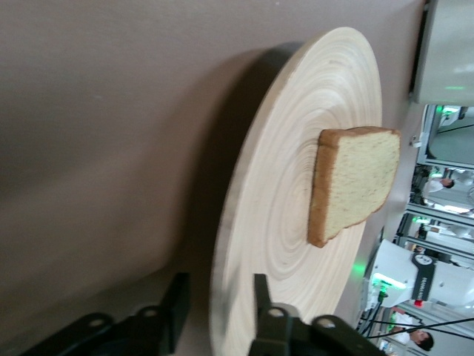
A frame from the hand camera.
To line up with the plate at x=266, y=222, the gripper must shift right.
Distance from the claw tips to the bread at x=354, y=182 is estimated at 0.174 m.
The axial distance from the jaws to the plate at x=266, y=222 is 0.039 m.
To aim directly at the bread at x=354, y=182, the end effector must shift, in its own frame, up.
